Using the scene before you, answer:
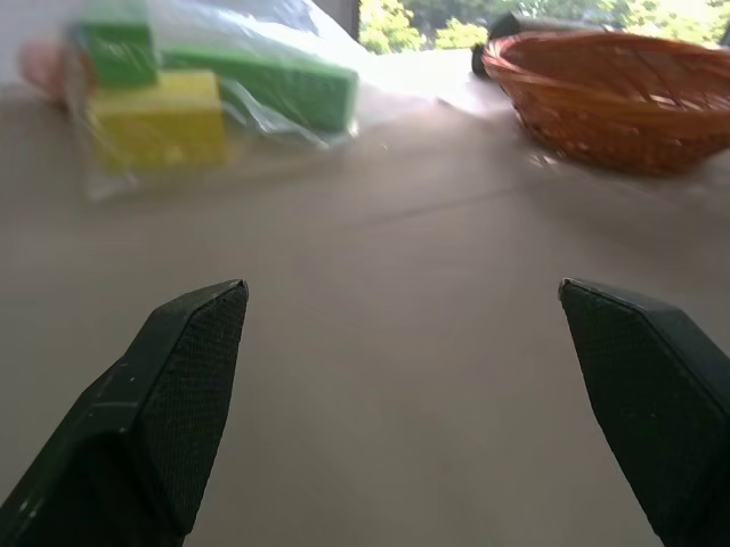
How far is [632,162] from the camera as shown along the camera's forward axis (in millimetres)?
356

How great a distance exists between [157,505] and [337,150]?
0.33 metres

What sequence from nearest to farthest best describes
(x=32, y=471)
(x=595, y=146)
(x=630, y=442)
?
(x=32, y=471), (x=630, y=442), (x=595, y=146)

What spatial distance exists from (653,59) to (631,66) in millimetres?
19

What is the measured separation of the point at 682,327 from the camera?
0.237 feet

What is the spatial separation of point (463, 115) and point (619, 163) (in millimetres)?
157

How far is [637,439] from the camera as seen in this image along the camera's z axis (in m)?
0.07

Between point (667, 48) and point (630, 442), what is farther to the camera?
point (667, 48)

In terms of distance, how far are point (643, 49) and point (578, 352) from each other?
0.47 metres

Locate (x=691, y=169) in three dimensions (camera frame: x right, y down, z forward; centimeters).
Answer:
(28.3, -9.2, 38.4)

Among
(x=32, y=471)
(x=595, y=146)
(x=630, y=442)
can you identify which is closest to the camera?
(x=32, y=471)

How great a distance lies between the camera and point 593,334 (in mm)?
86

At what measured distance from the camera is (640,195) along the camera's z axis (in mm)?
342

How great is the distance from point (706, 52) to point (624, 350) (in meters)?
0.48

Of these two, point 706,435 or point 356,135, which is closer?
point 706,435

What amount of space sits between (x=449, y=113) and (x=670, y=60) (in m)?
0.21

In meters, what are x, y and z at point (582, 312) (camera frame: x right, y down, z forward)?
(0.045, 0.008, 0.092)

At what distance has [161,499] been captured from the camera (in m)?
0.06

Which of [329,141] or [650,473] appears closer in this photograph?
[650,473]

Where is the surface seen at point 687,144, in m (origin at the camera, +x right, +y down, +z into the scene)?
(0.242, -0.099, 0.333)

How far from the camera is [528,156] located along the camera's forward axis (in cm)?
39.0

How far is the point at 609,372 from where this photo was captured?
0.265 ft

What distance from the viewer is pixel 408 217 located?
300 mm
